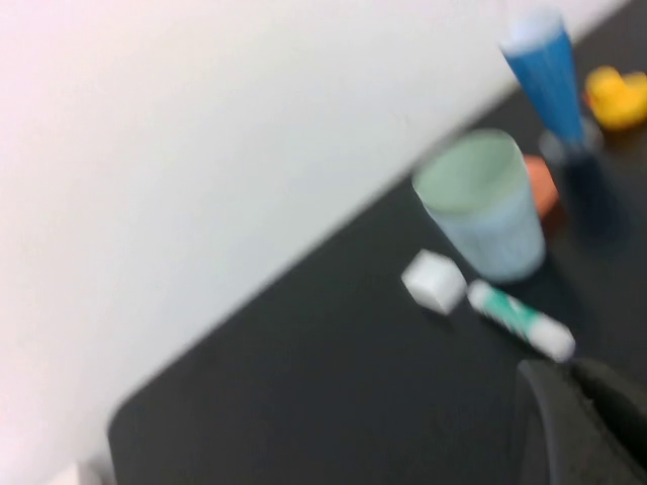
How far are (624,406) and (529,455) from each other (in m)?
0.020

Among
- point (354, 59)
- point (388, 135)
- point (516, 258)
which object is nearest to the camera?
point (516, 258)

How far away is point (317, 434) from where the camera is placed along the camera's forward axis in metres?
0.488

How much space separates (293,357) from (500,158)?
254mm

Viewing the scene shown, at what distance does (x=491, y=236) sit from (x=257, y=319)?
0.905 ft

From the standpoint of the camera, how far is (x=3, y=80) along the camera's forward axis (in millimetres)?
472

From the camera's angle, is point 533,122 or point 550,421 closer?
point 550,421

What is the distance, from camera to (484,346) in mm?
467

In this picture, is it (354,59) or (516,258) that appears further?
(354,59)

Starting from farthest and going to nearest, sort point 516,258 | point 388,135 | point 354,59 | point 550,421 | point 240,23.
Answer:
point 388,135 → point 354,59 → point 240,23 → point 516,258 → point 550,421

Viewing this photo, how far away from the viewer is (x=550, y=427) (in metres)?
0.089

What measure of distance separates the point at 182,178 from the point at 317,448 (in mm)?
273

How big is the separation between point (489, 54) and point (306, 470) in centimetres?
48.0

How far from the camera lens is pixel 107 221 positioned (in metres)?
0.560

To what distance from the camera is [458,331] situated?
1.604ft

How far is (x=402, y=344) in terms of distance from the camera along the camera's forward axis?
1.671ft

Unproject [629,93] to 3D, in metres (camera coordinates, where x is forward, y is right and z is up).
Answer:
(0.551, 0.270, 0.138)

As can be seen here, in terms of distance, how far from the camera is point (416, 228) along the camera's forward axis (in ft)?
1.992

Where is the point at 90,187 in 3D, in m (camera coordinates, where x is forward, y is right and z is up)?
(0.539, -0.205, 0.053)

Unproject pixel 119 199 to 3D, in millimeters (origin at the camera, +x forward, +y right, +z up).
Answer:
(556, -185, 44)

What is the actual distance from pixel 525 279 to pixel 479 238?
2.50 inches

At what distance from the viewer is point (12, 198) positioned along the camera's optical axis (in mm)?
512
